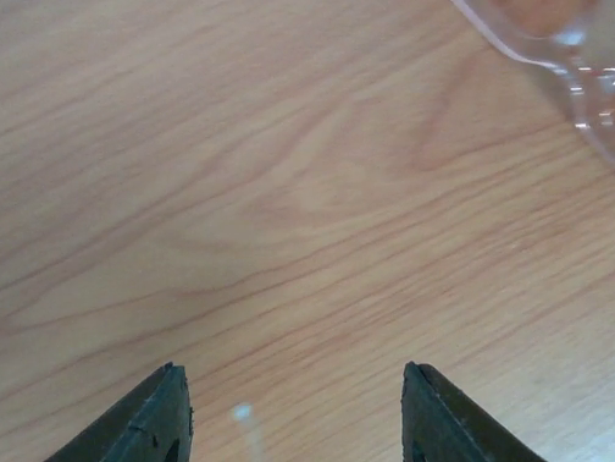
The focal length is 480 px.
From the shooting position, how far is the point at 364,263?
15.1cm

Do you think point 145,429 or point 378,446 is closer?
point 145,429

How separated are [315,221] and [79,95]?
3.40 inches

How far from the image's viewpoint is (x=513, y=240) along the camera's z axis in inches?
6.20

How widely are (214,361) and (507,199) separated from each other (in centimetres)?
10.7

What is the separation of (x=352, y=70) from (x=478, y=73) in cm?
4.5

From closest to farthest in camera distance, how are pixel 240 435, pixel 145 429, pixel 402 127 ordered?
1. pixel 145 429
2. pixel 240 435
3. pixel 402 127

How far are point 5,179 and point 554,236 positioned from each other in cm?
17.7

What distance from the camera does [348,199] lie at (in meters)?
0.15

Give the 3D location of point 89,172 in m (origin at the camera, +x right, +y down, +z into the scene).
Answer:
(-0.068, -0.018, 0.146)

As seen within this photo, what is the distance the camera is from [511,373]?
15.0 centimetres

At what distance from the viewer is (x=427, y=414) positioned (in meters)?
0.08

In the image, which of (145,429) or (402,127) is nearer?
(145,429)

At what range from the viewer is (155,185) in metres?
0.15

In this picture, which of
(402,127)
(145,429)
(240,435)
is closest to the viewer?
(145,429)

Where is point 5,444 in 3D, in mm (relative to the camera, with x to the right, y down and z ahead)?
(-85, 60, 131)

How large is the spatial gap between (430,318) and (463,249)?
0.03 metres

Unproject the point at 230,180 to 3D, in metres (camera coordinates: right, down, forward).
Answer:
(-0.025, -0.016, 0.151)

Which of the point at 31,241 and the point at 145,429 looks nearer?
the point at 145,429

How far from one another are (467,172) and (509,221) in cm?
2.1

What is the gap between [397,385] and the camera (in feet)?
0.48

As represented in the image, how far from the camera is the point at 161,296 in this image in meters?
0.14

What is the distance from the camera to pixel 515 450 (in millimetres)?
62
